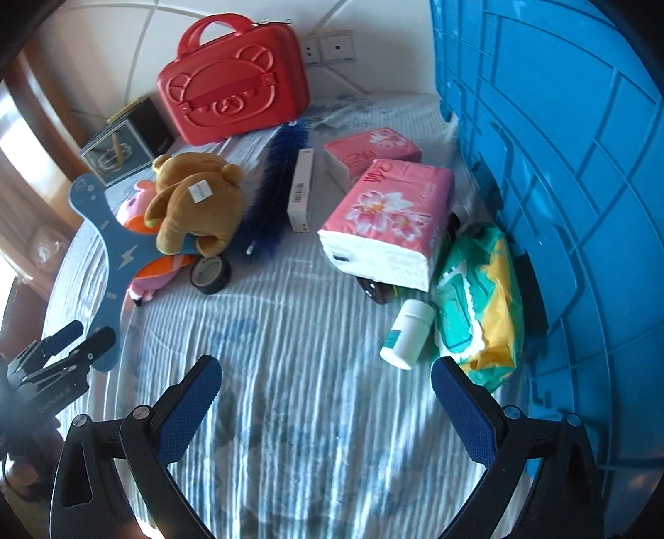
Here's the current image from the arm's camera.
Between the blue feather brush at <277, 183> and the dark bottle at <375, 288>, which is at greater depth?
A: the blue feather brush
B: the dark bottle
Answer: A
Between the slim white box at <301, 191> and point <304, 331>, which is at greater depth?
A: point <304, 331>
B: the slim white box at <301, 191>
Answer: B
Between the red case at <234, 95> and the white bottle at <408, 334>, which is at greater depth?
A: the white bottle
B: the red case
Answer: B
Between the tape roll at <210, 270> and point <221, 95>, which is at greater depth?
A: point <221, 95>
B: the tape roll at <210, 270>
Answer: A
